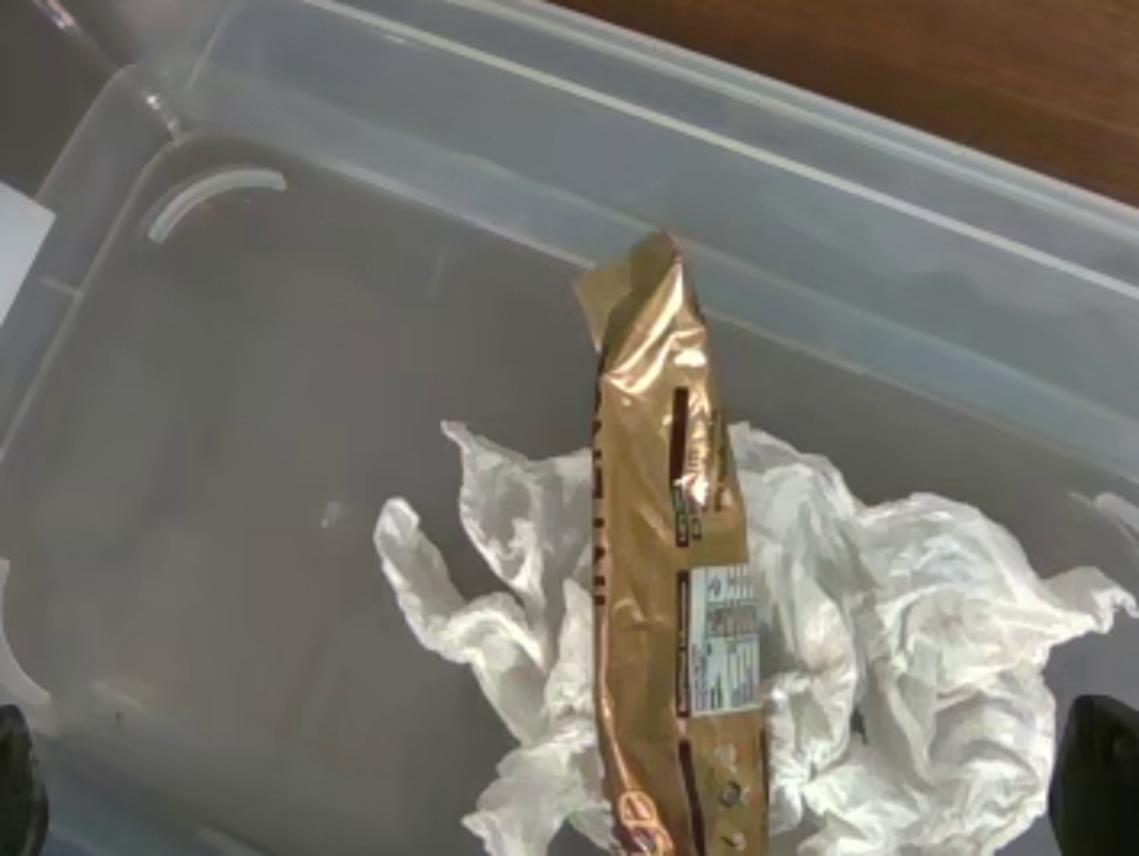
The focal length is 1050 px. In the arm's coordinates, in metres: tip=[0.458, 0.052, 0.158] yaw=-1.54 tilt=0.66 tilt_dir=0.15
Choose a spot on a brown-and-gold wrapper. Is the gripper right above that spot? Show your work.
Brown-and-gold wrapper: at (677, 609)
Spot straight below the gripper: (601, 675)
Gap right in the image ≈ 0.014 m
Gap up in the image ≈ 0.014 m
Image right, in the arm's axes = (cos(yaw), sin(yaw)) = (cos(-1.54), sin(-1.54)) = (0.031, -1.000)
Image up, in the arm's axes = (-sin(yaw), cos(yaw)) = (1.000, 0.031)
Move = gap right × image right + gap up × image up = 0.014 × (0.031, -1.000) + 0.014 × (1.000, 0.031) = (0.014, -0.014) m
New position = tip + move = (0.458, 0.052) + (0.014, -0.014) = (0.472, 0.038) m
Distance to move = √(0.014² + (-0.014)²) = 0.01980 m
Lined up (within 0.02 m)? 0.01980 < 0.02, so yes
